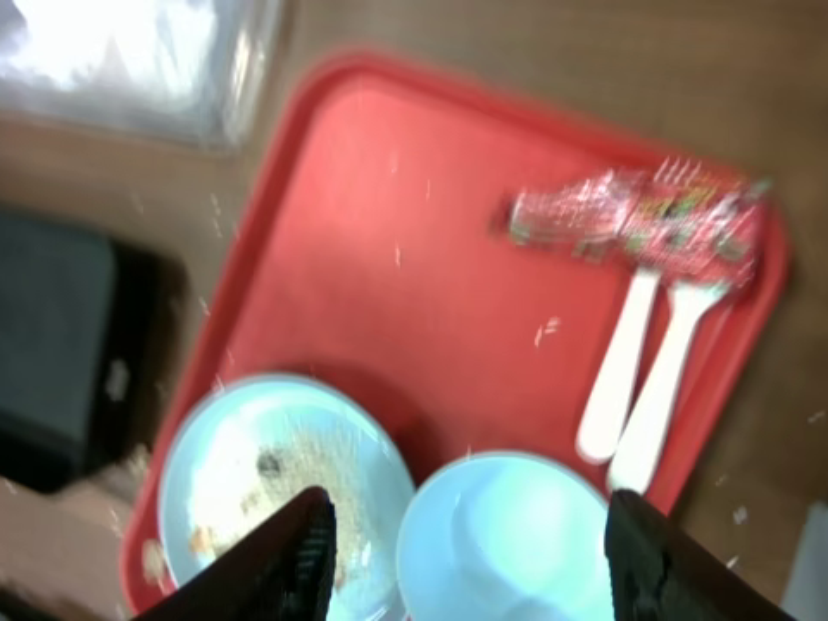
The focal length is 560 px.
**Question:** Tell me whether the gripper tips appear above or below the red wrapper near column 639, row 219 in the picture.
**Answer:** below

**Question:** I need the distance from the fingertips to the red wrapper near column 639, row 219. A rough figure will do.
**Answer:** 23 cm

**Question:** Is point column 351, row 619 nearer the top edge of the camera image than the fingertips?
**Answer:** no

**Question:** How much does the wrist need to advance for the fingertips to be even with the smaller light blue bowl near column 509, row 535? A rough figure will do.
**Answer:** 16 cm

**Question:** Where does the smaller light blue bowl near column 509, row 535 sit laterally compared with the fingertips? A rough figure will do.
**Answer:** 2 cm right

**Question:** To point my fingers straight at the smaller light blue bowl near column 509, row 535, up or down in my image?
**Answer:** down

